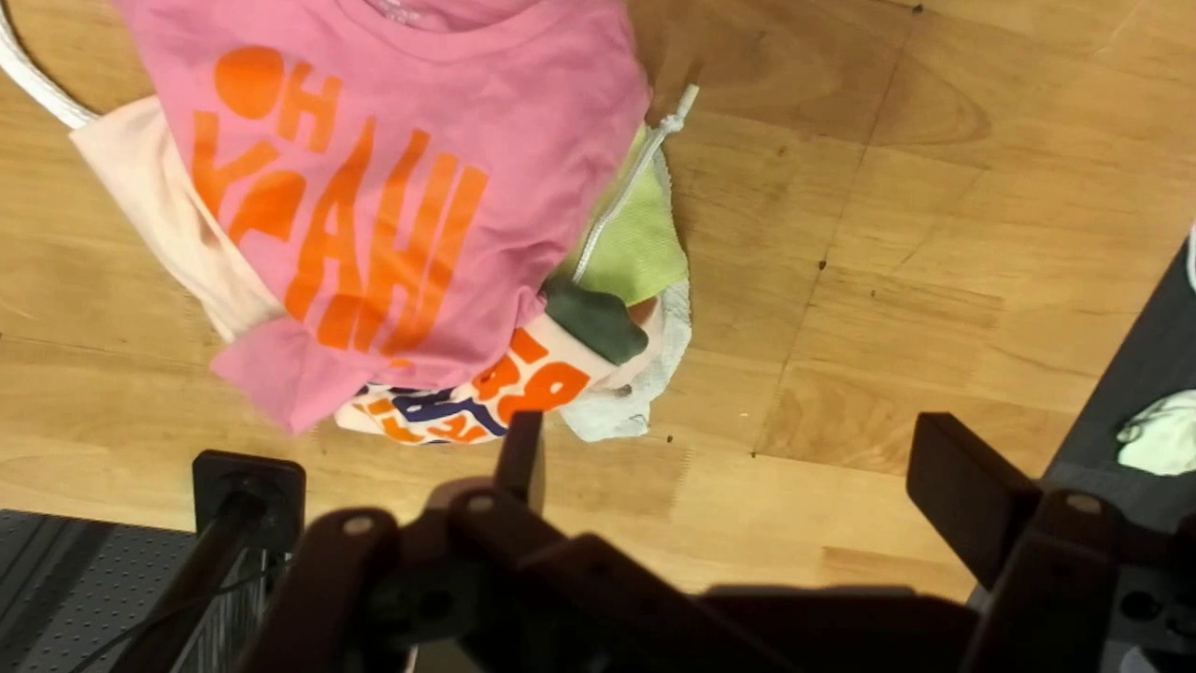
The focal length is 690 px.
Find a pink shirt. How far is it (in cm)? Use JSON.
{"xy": [542, 140], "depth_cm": 32.3}
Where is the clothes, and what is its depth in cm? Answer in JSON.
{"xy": [402, 215], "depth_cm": 33.9}
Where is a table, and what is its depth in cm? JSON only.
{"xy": [888, 308], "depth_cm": 46.4}
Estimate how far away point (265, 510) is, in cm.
50.4
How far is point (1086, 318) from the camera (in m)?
0.472
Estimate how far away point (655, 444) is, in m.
0.508
